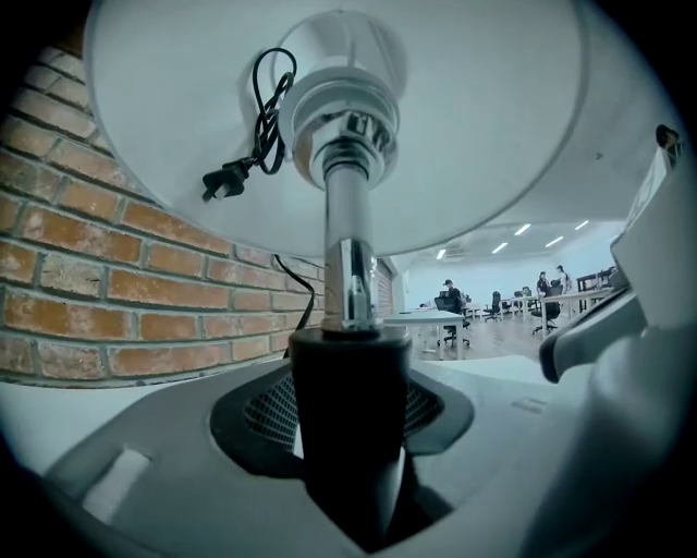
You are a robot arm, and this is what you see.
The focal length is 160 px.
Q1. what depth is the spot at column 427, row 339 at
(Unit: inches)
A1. About 130.6 in.

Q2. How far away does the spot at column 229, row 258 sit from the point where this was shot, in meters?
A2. About 0.325 m.

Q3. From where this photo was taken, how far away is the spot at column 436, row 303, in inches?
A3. About 130.8 in.

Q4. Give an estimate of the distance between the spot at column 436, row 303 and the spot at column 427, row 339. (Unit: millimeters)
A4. About 827 mm.

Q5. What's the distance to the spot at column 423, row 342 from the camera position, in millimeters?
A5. About 3184 mm.

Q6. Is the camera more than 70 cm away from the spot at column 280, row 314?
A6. No.

